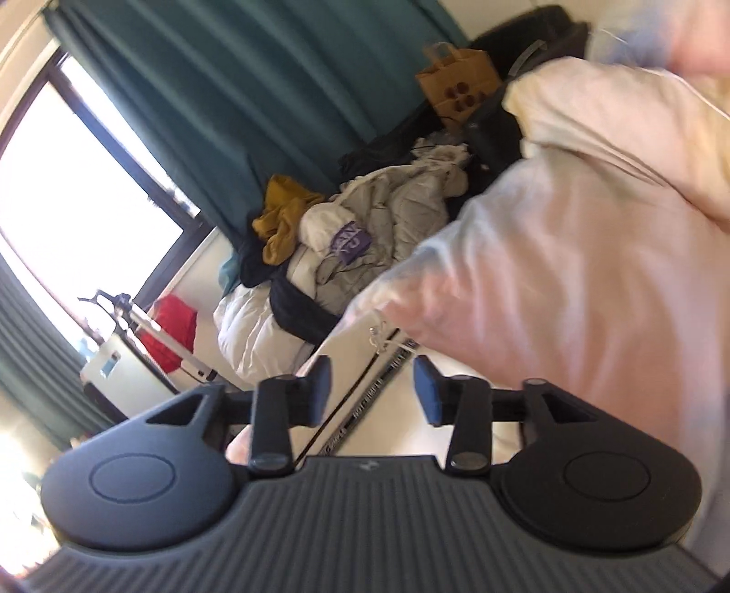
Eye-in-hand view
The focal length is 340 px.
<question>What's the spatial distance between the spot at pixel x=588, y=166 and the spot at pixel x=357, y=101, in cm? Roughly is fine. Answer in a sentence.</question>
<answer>The spot at pixel x=588, y=166 and the spot at pixel x=357, y=101 are 114 cm apart.</answer>
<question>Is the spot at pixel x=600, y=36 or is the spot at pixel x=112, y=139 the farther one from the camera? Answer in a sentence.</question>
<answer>Of the pair the spot at pixel x=600, y=36 and the spot at pixel x=112, y=139, the one farther out is the spot at pixel x=112, y=139.</answer>
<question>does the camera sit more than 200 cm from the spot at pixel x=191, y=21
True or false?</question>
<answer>False.</answer>
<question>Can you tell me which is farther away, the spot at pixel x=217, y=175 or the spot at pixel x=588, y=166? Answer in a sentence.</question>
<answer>Ranking the spot at pixel x=217, y=175 and the spot at pixel x=588, y=166 by depth, the farther comes out as the spot at pixel x=217, y=175.</answer>
